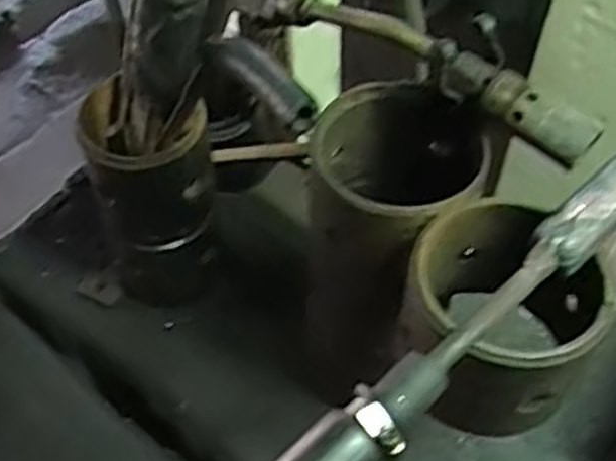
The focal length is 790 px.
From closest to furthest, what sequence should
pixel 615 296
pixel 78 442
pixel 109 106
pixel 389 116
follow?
pixel 615 296 < pixel 389 116 < pixel 109 106 < pixel 78 442

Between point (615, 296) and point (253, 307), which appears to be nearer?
point (615, 296)

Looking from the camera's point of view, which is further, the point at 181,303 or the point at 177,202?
the point at 181,303

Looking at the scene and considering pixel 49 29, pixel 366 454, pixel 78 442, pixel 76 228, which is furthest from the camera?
pixel 49 29

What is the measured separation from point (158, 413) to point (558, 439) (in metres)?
0.282

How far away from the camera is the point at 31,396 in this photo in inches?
22.83

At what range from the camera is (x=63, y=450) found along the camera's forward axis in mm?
562

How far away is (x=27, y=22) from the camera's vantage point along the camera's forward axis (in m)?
2.501

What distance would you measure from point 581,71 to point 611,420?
0.280 meters

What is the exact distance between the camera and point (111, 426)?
0.572m

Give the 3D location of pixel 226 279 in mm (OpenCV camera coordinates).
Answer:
(-63, 38, 607)

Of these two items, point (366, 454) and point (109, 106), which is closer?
point (366, 454)

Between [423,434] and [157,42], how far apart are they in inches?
12.56

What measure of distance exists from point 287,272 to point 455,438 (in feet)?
0.545

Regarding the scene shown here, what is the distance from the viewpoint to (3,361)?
0.586 meters

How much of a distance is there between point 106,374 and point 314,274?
218mm

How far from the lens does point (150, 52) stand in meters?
0.380

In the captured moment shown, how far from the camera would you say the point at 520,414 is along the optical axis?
367 mm

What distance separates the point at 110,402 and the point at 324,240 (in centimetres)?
25.3

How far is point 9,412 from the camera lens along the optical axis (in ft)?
1.887

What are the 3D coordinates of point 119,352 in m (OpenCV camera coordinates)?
(-0.144, 0.093, 0.598)

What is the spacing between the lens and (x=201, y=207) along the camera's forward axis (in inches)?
20.74

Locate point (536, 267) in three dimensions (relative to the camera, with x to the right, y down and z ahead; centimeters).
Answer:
(9.6, 1.6, 33.7)
